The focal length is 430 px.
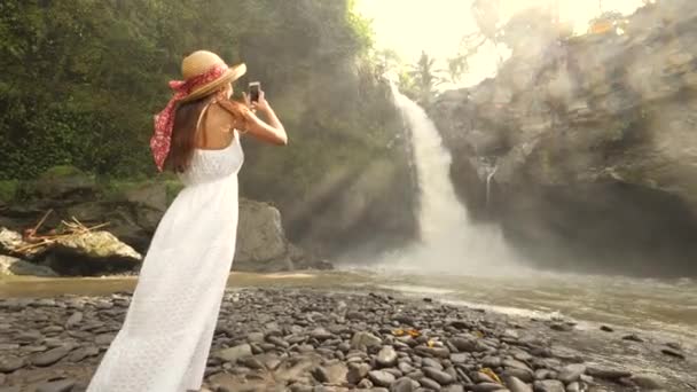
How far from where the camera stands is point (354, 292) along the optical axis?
27.1 ft

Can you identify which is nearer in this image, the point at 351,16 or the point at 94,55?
the point at 94,55

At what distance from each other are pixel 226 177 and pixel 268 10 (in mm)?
19640

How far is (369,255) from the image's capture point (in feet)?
74.3

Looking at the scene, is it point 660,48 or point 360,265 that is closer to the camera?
point 660,48

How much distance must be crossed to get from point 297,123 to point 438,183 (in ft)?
26.7

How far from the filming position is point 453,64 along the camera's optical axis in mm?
48875

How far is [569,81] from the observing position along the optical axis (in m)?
18.3

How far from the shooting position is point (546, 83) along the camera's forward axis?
19391 millimetres

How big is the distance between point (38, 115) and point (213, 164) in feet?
53.9

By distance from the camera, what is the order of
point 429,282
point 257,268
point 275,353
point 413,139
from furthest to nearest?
point 413,139
point 257,268
point 429,282
point 275,353

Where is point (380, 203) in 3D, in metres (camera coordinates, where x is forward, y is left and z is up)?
(22.88, -1.69, -0.40)

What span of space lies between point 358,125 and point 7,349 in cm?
1900

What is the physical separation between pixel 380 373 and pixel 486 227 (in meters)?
19.6

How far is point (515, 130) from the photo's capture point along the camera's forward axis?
20438 mm

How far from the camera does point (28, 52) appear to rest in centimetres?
1537

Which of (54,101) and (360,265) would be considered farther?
(360,265)

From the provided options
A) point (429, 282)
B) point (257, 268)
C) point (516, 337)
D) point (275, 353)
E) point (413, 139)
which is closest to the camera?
point (275, 353)

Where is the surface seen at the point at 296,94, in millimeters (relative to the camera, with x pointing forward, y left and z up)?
(20438, 2492, 4847)

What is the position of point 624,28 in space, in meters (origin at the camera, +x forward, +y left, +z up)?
(17.86, -11.51, 7.01)

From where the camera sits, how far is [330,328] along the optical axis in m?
4.61

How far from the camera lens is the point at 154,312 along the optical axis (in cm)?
239

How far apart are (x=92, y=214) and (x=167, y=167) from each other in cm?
1265
